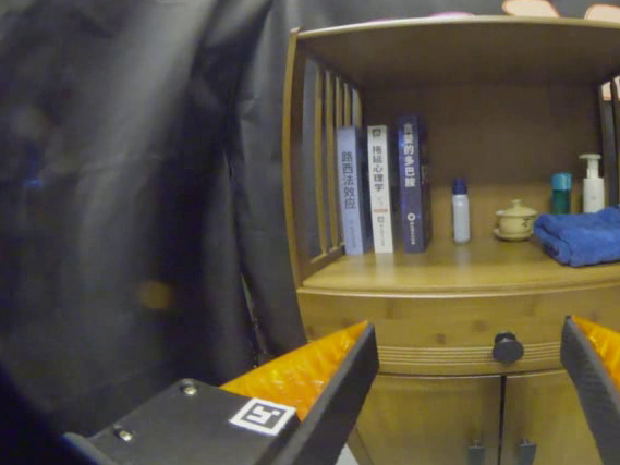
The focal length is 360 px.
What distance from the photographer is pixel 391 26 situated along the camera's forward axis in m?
0.390

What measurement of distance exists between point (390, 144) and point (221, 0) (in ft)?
1.991

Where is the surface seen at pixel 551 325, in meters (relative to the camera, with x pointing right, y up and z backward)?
(0.279, -0.143, -0.352)

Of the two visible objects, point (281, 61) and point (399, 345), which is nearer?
point (399, 345)

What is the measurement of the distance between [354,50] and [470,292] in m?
0.435

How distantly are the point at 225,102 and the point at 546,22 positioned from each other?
0.720 m

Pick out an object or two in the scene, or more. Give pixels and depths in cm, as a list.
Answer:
- small white bottle [461,210]: 61.9 cm
- small lidded pot [515,220]: 57.0 cm
- folded blue towel [600,235]: 36.4 cm
- wooden cabinet [490,298]: 37.7 cm
- round dark knob [509,349]: 35.7 cm

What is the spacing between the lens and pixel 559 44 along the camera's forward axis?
0.352 meters

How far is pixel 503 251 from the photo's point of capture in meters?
0.525

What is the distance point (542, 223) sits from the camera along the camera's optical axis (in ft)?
1.621

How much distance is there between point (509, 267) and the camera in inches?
17.32

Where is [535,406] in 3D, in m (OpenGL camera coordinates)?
(0.277, -0.303, -0.380)

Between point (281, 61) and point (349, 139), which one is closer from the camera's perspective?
point (349, 139)

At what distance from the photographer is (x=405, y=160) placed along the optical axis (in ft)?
1.889

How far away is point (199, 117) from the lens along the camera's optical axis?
746 mm

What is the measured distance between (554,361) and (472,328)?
0.127 m

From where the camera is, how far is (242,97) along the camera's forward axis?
2.737 feet

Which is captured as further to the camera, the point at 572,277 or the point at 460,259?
the point at 460,259
